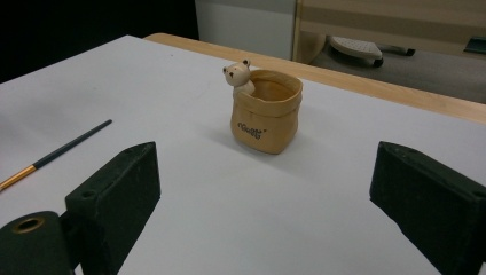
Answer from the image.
[request] What's the minimum gripper opening that fits around the tan sack-shaped pot at pixel x=265, y=109?
a: 14 cm b: 26 cm c: 48 cm d: 7 cm
[reply] d
[request] What's farther from the viewpoint: the pen at pixel x=49, y=157 or the tan sack-shaped pot at pixel x=265, y=109?
a: the tan sack-shaped pot b: the pen
[reply] b
[request] distance the tan sack-shaped pot at pixel x=265, y=109 and the pen at pixel x=49, y=157
a: 60 cm b: 28 cm
[reply] b
